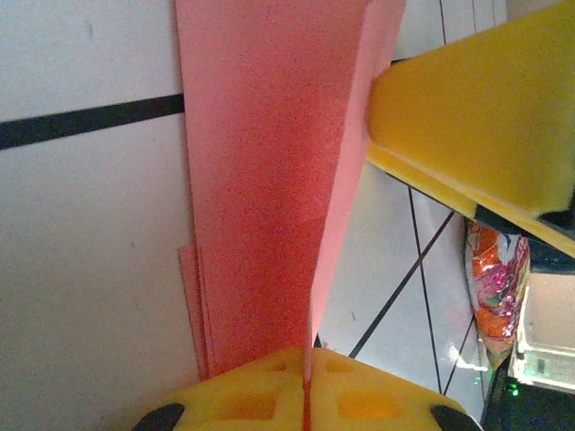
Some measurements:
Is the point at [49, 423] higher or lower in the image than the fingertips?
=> In the image, the point at [49, 423] appears lower than the fingertips.
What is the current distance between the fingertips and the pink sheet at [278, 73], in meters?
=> Around 0.075 meters, I'd say.
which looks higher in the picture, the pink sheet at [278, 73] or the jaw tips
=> The pink sheet at [278, 73] is higher in the picture.
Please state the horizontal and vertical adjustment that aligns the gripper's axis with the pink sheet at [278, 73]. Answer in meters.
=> Move the gripper 0.007 meters to the left and 0.066 meters up.
